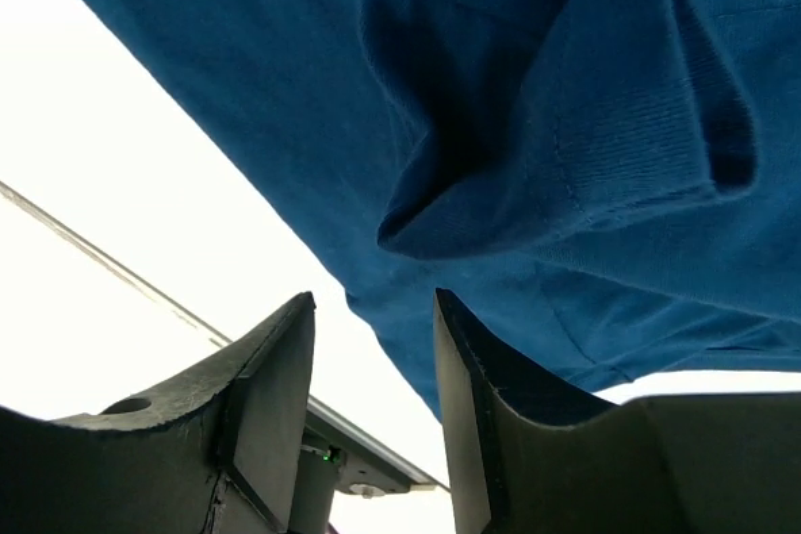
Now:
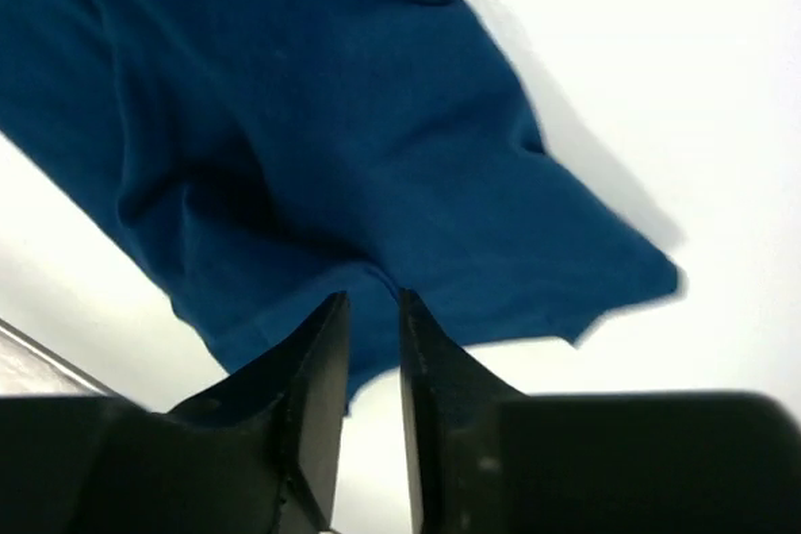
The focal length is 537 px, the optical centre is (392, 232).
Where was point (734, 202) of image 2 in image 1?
out of view
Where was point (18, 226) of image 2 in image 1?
[172, 198]
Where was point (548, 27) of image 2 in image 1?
out of view
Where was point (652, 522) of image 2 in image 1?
on the gripper
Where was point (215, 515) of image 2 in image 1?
on the gripper
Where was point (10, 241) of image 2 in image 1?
[162, 212]
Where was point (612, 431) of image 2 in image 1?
on the gripper
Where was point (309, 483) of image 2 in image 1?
on the gripper
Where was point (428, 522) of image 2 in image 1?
on the gripper
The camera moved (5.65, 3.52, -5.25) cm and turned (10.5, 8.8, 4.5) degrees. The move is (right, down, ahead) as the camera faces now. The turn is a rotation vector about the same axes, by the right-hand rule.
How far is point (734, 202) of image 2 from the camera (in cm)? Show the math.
Match in image 1: out of view, so can't triangulate
Estimated depth ≈ 23.2 cm
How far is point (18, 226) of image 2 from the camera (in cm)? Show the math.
Match in image 1: (172, 198)
Lens distortion: small
Without the rotation = (172, 198) rotated by (-10.5, -8.8, -4.5) degrees = (68, 321)
Disparity in y = 321 − 226 = 95 px
Pixels from centre = 321 − 232 = 89 px
Depth = (focal length × move down − pixels from centre × move ahead) ÷ disparity = (537 × 3.52 − 89 × (-5.25)) ÷ 95 = (1890.24 − (-467.25)) ÷ 95 = 2357.49 ÷ 95 = 24.8 cm
